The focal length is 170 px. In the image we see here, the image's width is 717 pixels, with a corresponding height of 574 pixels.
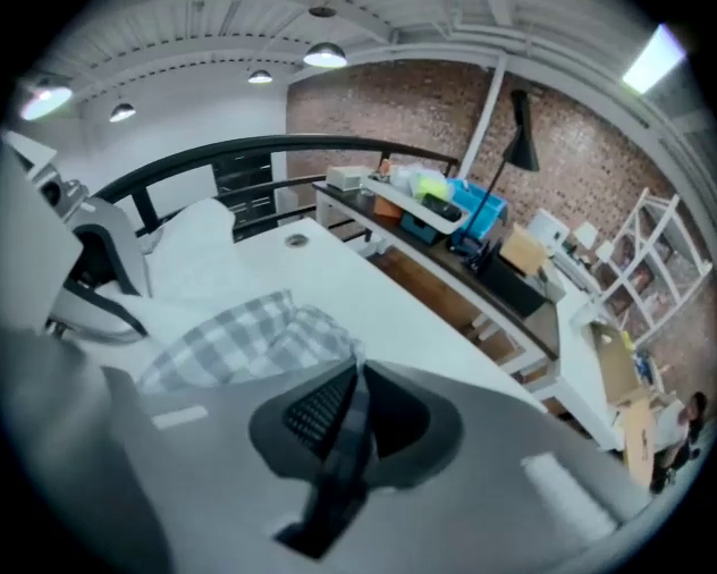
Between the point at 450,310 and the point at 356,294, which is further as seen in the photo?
the point at 450,310

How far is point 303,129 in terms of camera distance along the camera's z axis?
3.696 metres

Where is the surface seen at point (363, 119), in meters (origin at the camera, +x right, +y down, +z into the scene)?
(0.087, -3.182, 2.431)

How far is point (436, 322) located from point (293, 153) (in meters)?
6.546

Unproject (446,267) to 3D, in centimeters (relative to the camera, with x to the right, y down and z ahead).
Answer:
(26.6, -5.9, 48.2)

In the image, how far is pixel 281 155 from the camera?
470.1 cm

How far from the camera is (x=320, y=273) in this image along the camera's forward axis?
0.356 meters

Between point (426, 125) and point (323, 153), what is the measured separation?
2.776 m

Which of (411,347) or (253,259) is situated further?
(253,259)

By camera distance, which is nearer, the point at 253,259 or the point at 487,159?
the point at 253,259

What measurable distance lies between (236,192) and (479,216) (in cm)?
105.9

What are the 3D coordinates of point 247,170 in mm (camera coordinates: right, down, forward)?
(-3642, -3752, 4328)

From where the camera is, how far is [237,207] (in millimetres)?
4907

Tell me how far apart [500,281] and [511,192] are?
221.9cm

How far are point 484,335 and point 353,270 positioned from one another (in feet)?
4.294

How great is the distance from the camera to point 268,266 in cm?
35.2

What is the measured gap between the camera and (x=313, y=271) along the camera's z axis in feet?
1.174

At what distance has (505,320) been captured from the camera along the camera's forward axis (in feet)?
1.330

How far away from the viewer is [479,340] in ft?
3.889

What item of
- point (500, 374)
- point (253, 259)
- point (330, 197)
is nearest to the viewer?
point (500, 374)

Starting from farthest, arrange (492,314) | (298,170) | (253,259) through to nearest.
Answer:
(298,170) > (492,314) > (253,259)

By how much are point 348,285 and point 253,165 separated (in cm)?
657.7

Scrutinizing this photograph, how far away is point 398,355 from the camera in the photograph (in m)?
0.259
